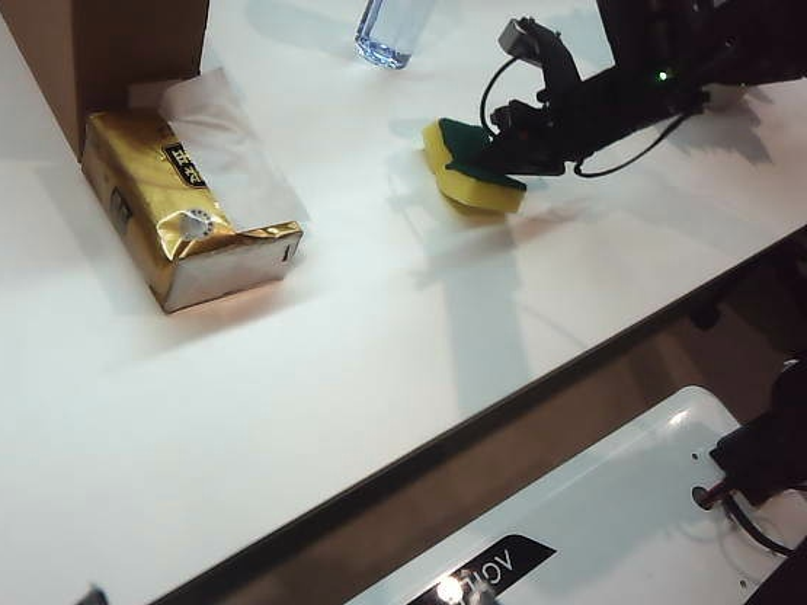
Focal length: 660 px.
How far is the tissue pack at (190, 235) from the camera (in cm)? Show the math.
Actual span ≈ 15.0 cm
Edges: (83, 152), (255, 285)
Span in pixels = √((255 − 83)² + (285 − 152)²) = 217 px
Depth = focal length × actual span / span in pixels = 660 × 15.0 / 217 = 45.6 cm
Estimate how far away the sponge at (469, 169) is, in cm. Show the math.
Actual span ≈ 10.3 cm
Edges: (433, 122), (500, 211)
Span in pixels = √((500 − 433)² + (211 − 122)²) = 111 px
Depth = focal length × actual span / span in pixels = 660 × 10.3 / 111 = 61.2 cm
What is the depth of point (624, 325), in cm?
61.3
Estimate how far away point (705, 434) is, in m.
0.575
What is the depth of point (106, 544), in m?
0.369
